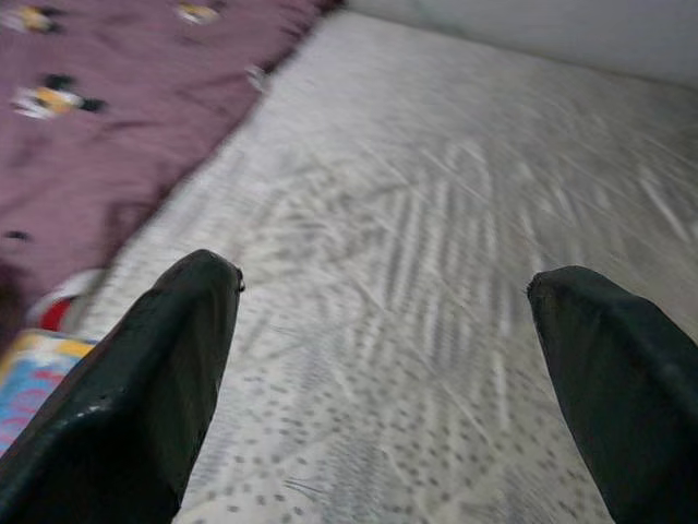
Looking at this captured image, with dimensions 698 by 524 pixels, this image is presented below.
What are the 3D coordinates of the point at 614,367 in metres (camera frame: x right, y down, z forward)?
(0.043, 0.018, 0.072)

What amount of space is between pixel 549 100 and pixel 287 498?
1.038 meters

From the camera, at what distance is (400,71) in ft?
3.456

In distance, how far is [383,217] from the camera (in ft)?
2.181

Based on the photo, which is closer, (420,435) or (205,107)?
(420,435)

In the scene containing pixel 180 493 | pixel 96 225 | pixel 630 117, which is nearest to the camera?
pixel 180 493

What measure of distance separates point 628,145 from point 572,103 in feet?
0.607

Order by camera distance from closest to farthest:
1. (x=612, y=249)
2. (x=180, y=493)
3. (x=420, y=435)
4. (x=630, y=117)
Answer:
(x=180, y=493) < (x=420, y=435) < (x=612, y=249) < (x=630, y=117)

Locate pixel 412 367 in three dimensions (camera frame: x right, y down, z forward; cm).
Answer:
(7.0, 12.2, 49.0)

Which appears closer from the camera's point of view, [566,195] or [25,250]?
[25,250]

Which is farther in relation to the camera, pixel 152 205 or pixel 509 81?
pixel 509 81

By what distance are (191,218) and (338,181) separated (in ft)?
0.767

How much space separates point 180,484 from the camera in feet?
0.241

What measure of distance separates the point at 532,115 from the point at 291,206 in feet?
2.120

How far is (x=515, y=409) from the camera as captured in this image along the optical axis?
47.2 centimetres

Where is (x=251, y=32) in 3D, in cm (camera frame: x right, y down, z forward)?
(-21.8, -50.0, 99.6)

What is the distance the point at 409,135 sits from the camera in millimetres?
848

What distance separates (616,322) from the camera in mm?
73

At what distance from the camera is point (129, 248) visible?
0.553 metres

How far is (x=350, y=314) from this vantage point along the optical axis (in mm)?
529

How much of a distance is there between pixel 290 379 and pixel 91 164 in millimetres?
418

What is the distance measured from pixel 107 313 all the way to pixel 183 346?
483mm

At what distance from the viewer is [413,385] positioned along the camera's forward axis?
18.70 inches
